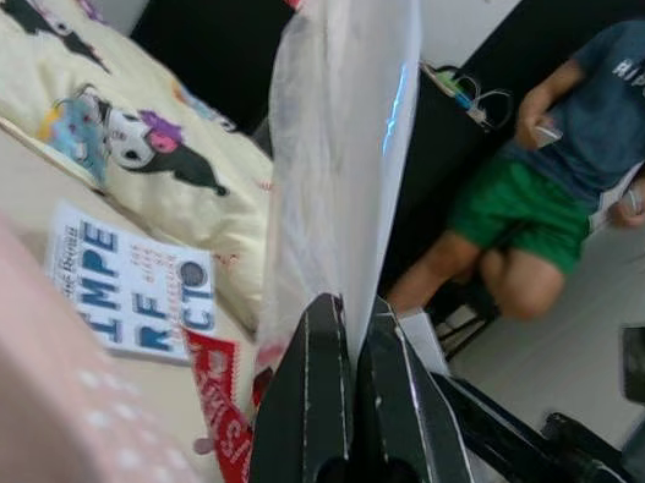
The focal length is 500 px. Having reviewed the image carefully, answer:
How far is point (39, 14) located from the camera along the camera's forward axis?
3.081ft

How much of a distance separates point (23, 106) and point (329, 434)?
81.8cm

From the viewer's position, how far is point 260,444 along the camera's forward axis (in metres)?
0.067

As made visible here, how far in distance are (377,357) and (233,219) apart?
2.318 ft

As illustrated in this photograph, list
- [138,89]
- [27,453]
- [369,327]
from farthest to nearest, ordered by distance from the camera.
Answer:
[138,89] → [27,453] → [369,327]

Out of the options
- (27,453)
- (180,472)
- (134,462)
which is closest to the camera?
(27,453)

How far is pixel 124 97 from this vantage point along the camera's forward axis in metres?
0.958

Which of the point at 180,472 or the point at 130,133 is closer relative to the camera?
the point at 180,472

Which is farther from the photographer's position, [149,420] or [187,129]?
[187,129]

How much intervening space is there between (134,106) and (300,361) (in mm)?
1003

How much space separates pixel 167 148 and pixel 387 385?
0.752 meters

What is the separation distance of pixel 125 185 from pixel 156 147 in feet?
0.246

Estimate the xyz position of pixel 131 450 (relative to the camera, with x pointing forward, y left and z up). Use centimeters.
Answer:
(26.2, 10.5, -11.4)

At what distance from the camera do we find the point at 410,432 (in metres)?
0.068

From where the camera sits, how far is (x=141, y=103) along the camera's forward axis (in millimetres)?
1001

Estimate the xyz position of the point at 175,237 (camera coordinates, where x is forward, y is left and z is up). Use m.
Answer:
(0.758, 0.229, 0.007)

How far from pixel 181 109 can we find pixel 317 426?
1.141 m

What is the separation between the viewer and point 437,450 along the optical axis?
67mm

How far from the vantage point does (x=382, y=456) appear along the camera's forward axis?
0.065 metres

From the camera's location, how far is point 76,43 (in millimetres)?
971

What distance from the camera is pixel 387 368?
0.076 meters

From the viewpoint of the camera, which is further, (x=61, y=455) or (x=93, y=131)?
(x=93, y=131)

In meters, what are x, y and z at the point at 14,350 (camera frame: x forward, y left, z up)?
(0.242, 0.157, -0.055)
